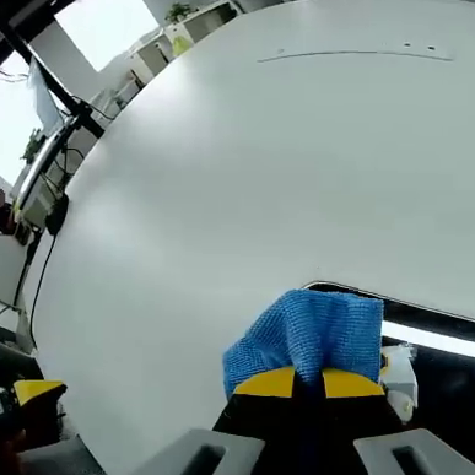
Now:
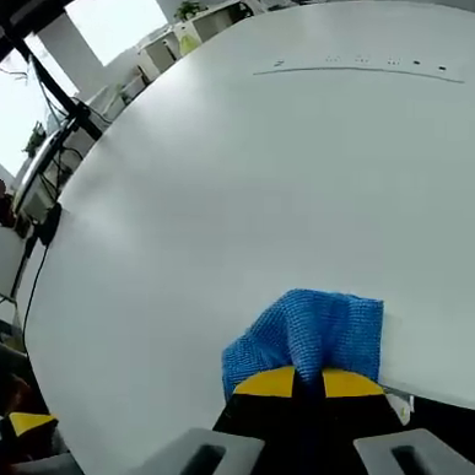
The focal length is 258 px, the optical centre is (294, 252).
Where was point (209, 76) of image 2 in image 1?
[207, 70]
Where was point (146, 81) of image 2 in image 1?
[140, 85]
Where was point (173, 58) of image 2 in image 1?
[166, 60]
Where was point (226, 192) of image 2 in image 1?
[234, 165]
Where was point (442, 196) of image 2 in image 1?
[438, 156]
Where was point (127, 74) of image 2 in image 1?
[120, 79]
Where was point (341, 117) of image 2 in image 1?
[339, 94]
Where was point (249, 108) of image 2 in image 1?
[250, 93]
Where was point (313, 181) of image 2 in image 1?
[317, 149]
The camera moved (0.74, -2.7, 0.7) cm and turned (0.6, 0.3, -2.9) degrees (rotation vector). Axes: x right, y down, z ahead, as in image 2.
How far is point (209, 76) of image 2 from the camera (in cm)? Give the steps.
Same point in image 1: (207, 70)
Lens distortion: too large to triangulate
Depth by eye ≈ 39.3 cm
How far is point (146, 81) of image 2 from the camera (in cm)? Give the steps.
Same point in image 1: (140, 85)
Lens distortion: too large to triangulate
Depth by eye ≈ 331.3 cm
